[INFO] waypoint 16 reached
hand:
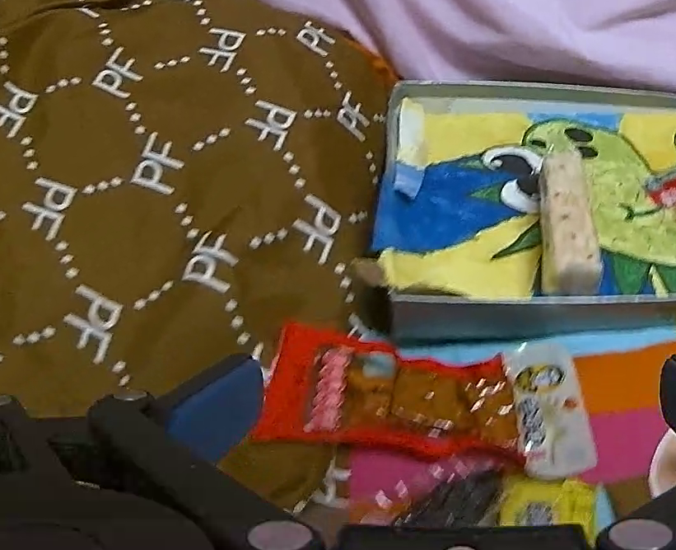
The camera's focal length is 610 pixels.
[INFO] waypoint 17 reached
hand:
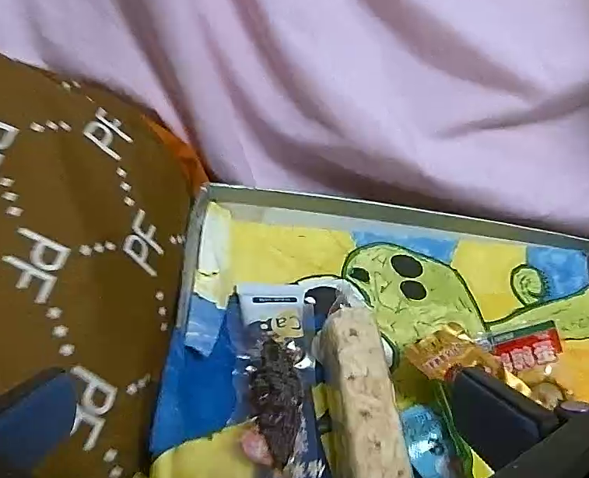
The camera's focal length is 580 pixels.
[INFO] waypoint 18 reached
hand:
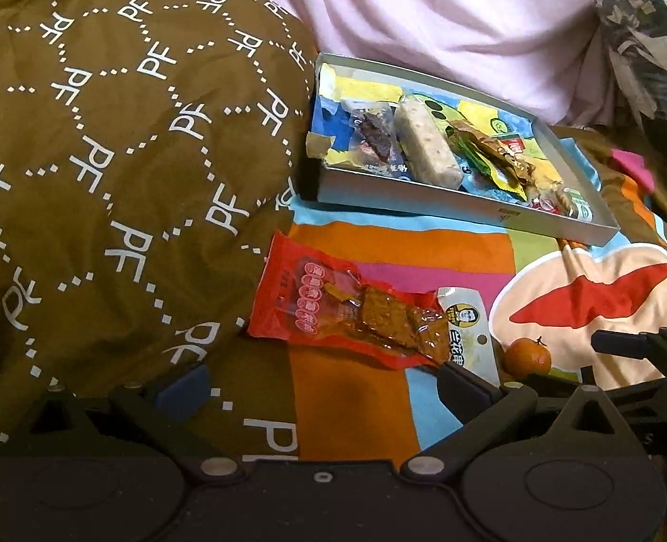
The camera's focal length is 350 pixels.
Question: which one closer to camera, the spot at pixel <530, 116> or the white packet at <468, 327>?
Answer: the white packet at <468, 327>

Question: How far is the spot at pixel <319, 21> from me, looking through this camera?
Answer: roughly 38.2 cm

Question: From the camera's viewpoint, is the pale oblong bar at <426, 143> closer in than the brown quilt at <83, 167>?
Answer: no

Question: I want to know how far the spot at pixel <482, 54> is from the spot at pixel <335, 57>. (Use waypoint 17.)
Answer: roughly 12.9 cm

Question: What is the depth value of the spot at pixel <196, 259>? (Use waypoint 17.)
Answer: roughly 37.6 cm

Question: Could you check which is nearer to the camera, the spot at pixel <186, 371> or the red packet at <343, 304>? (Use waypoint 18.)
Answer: the spot at pixel <186, 371>

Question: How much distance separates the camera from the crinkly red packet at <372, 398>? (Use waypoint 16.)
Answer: roughly 31.1 cm

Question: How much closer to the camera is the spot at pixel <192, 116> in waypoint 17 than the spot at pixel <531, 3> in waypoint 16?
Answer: 7.4 cm

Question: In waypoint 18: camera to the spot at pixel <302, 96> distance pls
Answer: roughly 28.4 cm

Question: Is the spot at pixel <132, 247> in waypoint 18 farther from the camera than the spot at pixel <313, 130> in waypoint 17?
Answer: no

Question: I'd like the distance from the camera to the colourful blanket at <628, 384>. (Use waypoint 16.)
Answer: roughly 32.0 cm

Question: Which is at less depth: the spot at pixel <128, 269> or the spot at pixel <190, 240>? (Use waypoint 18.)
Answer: the spot at pixel <128, 269>

